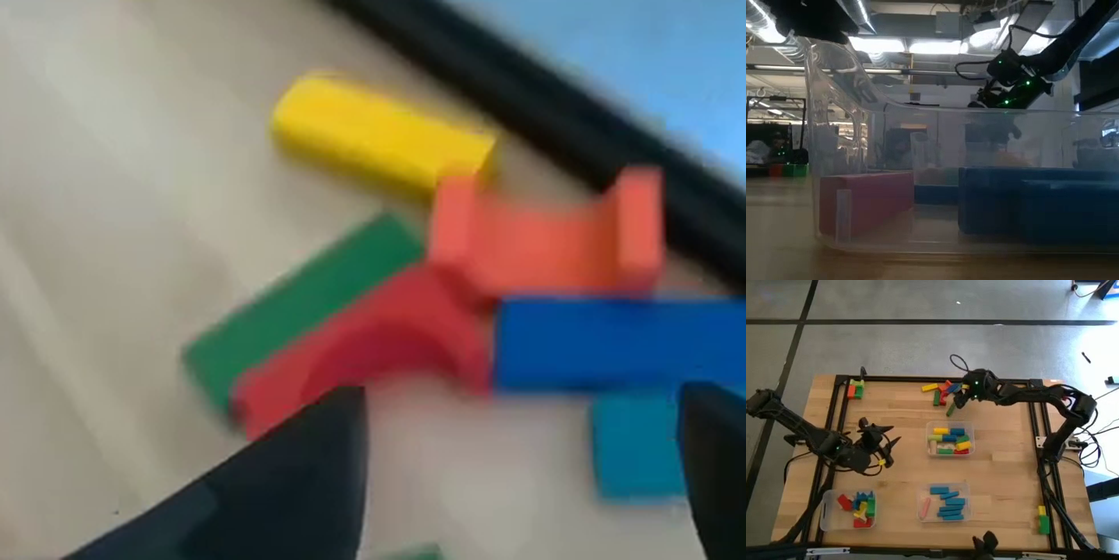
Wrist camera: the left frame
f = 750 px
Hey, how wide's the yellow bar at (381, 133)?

3.0 cm

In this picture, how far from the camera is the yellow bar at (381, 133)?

24.0 cm

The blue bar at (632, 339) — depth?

19.8 cm

